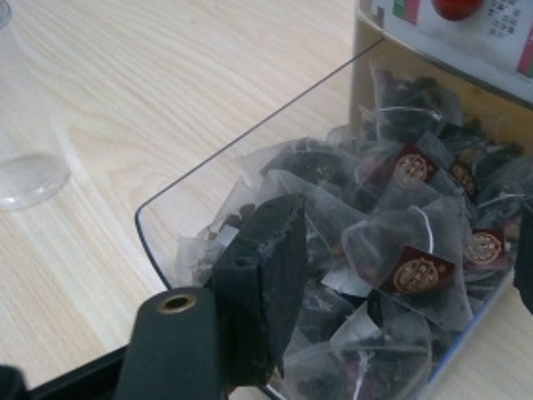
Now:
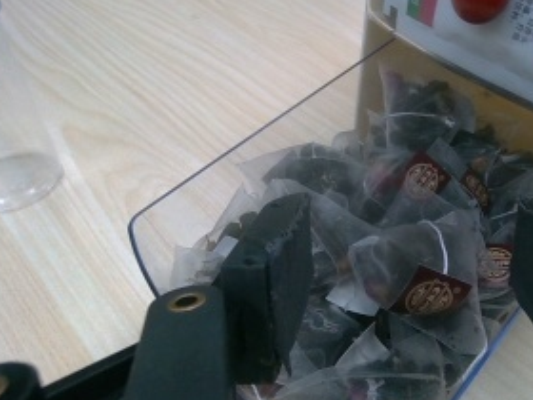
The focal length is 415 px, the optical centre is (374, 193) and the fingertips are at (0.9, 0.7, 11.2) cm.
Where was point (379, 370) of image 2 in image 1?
[370, 344]
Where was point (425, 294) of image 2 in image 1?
[412, 272]
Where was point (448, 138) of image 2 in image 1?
[436, 131]
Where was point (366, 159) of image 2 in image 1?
[358, 152]
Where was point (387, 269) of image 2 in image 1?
[377, 251]
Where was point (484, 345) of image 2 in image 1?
[470, 323]
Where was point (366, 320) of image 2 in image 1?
[358, 301]
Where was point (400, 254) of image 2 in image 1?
[389, 237]
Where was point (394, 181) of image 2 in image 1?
[385, 172]
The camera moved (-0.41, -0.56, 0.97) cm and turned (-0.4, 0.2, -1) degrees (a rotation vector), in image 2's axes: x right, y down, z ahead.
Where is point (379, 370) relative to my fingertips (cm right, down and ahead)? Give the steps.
Same point in image 1: (370, 344)
Lens distortion: small
Without the rotation = (370, 344) rotated by (0.4, -0.2, 1) degrees = (366, 341)
Disparity in y = 341 - 370 = -29 px
Pixels from centre = 341 - 193 = 148 px
Depth = (focal length * move down - pixels from centre * move ahead) / disparity = (415 * (-0.56) - 148 * 0.97) / (-29) = (-232.4 - 143.56) / (-29) = -375.96 / (-29) = 13.0 cm
Right of the camera = (x - centre x) * depth / focal length = (379 - 374) * 13.0 / 415 = 0.2 cm
Down from the camera = (y - centre y) * depth / focal length = (370 - 193) * 13.0 / 415 = 5.5 cm
From the fingertips = (right, down, depth) - fingertips = (0.2, 5.5, 13.0) - (0.9, 0.7, 11.2) = (-0.7, 4.8, 1.8) cm
Between the fingers? no
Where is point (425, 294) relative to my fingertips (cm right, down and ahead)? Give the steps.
Same point in image 1: (412, 272)
Lens distortion: small
Without the rotation = (412, 272) rotated by (0.4, -0.2, 1) degrees = (409, 270)
Disparity in y = 270 - 294 = -24 px
Pixels from centre = 270 - 193 = 77 px
Depth = (focal length * move down - pixels from centre * move ahead) / disparity = (415 * (-0.56) - 77 * 0.97) / (-24) = (-232.4 - 74.69) / (-24) = -307.09 / (-24) = 12.8 cm
Right of the camera = (x - centre x) * depth / focal length = (425 - 374) * 12.8 / 415 = 1.6 cm
Down from the camera = (y - centre y) * depth / focal length = (294 - 193) * 12.8 / 415 = 3.1 cm
From the fingertips = (right, down, depth) - fingertips = (1.6, 3.1, 12.8) - (0.9, 0.7, 11.2) = (0.7, 2.4, 1.6) cm
Between the fingers? no
